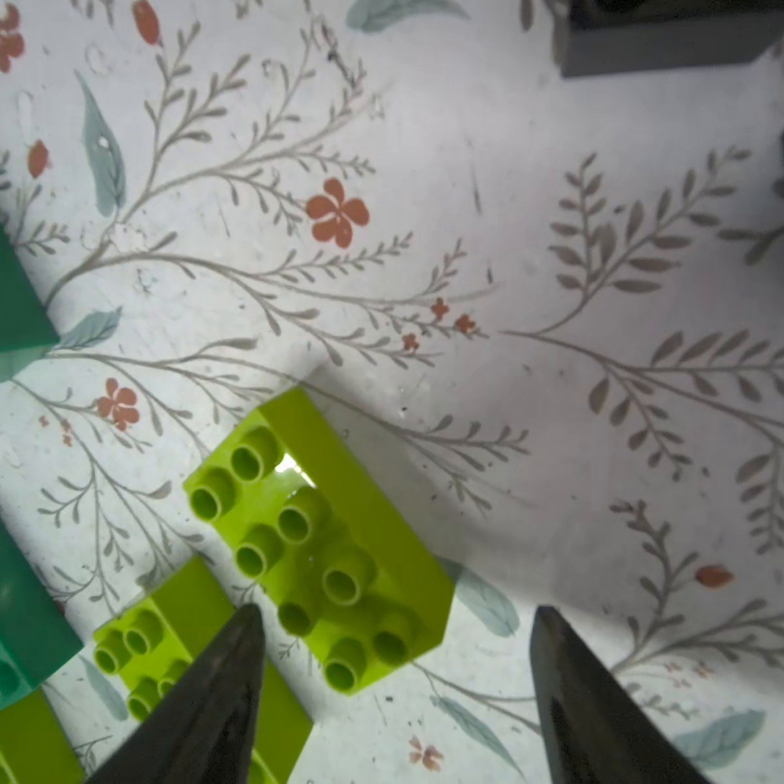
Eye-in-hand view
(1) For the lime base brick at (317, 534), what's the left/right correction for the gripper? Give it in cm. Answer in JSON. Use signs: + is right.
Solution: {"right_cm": -1.9}
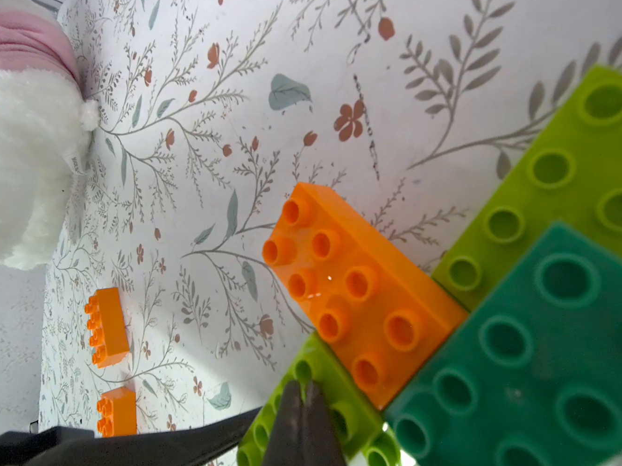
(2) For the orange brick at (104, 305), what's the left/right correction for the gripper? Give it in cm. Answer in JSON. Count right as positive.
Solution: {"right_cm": -19.9}
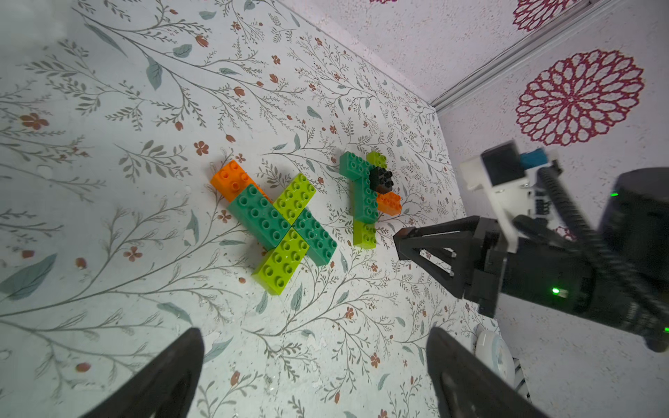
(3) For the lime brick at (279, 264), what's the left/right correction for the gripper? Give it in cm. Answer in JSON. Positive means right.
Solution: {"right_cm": -4.0}
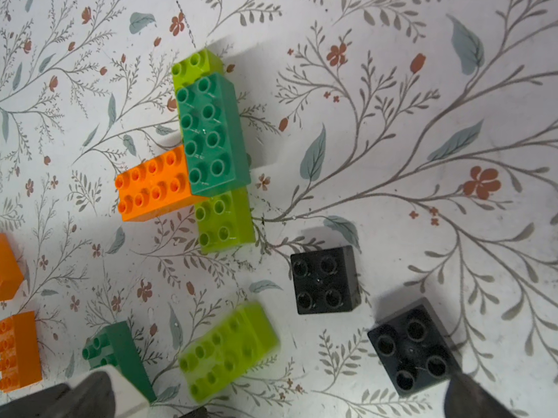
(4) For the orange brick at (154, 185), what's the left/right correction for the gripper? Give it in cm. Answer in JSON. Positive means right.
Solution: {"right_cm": -8.5}
